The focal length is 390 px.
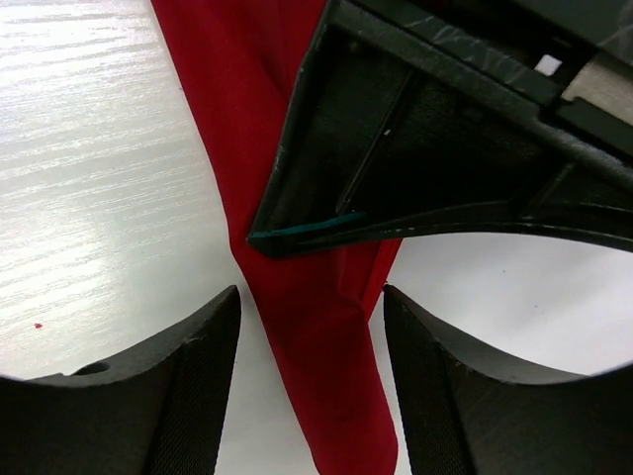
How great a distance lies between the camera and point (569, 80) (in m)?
0.071

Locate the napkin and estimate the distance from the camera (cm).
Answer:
[316, 346], 14.7 cm

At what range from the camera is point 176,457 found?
0.262ft

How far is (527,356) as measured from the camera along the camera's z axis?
0.222 m

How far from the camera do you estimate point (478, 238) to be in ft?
0.631

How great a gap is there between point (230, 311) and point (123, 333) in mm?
46

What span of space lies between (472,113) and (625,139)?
0.091 ft

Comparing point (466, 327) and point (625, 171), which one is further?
point (466, 327)

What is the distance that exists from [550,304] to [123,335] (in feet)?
0.724

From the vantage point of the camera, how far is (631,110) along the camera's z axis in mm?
71

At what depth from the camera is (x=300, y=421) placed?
6.33 inches

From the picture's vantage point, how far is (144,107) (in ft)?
0.430

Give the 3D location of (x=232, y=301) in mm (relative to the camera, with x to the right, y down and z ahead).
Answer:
(-28, 22, 132)

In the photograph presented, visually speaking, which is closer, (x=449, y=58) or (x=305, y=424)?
(x=449, y=58)

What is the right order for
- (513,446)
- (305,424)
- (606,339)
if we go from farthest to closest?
(606,339) > (305,424) > (513,446)

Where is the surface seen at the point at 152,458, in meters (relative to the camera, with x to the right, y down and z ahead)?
(-0.029, 0.040, 0.069)

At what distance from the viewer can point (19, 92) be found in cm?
11.8

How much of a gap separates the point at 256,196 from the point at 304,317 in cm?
4.8
